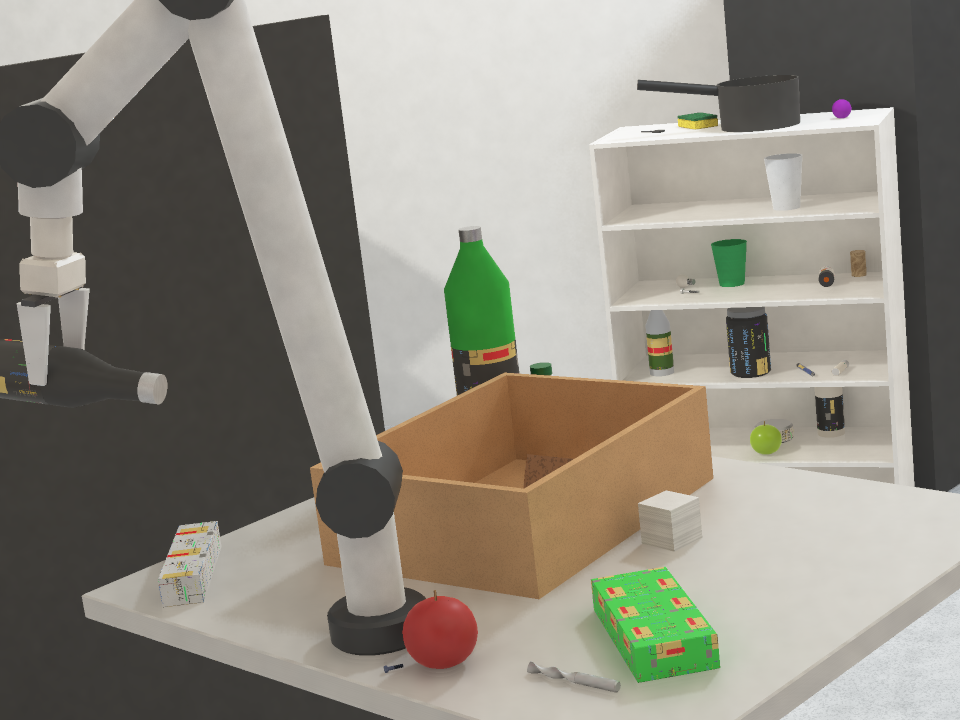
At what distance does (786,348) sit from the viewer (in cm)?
384.9

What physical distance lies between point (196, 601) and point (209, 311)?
1.923ft

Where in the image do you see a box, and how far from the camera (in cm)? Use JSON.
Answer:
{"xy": [655, 624], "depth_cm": 162.4}

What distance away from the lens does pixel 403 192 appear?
4.75 meters

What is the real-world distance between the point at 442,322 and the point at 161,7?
324.9 centimetres

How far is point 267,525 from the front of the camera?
214.3cm

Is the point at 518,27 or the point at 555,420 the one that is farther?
the point at 518,27

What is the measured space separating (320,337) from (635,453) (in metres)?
0.47

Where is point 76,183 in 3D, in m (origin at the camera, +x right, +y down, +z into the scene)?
(-0.390, -0.171, 1.645)

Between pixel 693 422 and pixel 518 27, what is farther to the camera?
pixel 518 27

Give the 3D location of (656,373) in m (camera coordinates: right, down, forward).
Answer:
(0.392, 0.030, 3.780)

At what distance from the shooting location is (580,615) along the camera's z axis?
175.5 cm

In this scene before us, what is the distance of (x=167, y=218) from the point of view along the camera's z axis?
2319 mm

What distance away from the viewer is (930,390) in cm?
380.3

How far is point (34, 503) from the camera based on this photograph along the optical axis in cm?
220.5

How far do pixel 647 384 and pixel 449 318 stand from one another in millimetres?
300

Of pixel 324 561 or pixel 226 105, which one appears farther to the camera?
pixel 324 561

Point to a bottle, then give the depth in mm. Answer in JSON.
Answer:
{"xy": [75, 379], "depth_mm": 1675}

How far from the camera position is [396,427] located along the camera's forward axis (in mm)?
2071
